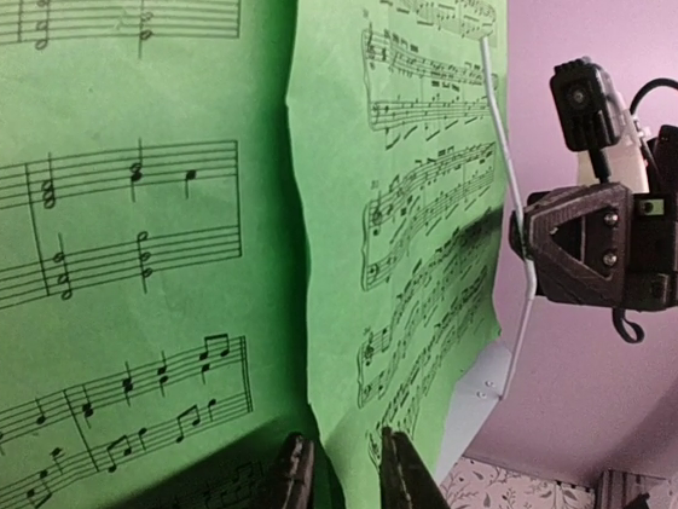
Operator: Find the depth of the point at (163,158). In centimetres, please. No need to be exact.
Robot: 7 cm
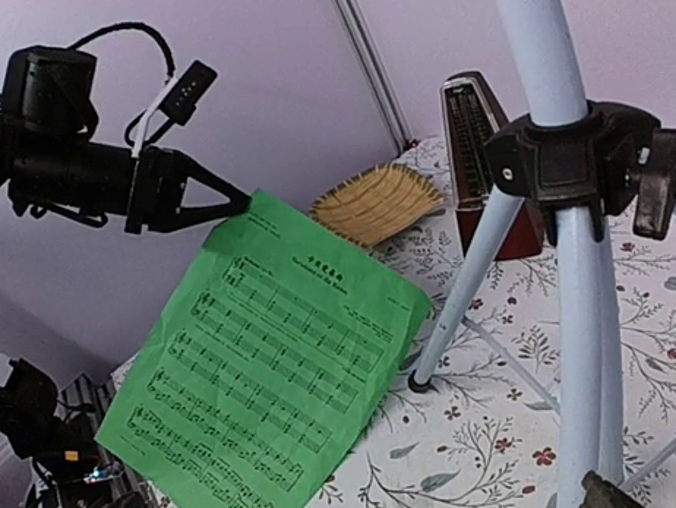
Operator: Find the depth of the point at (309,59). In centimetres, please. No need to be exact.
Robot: 84 cm
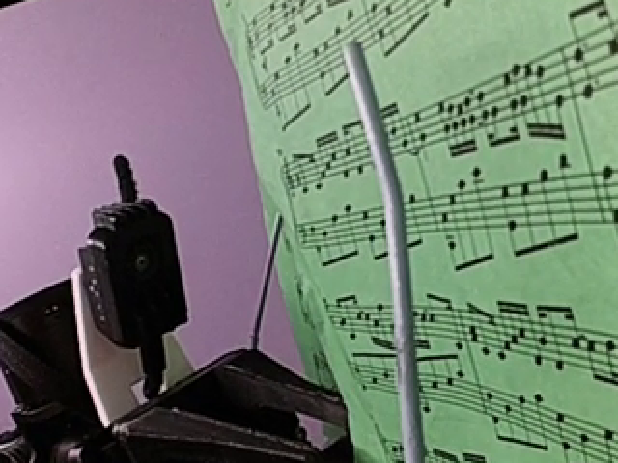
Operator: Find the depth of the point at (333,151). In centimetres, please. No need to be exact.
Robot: 18 cm
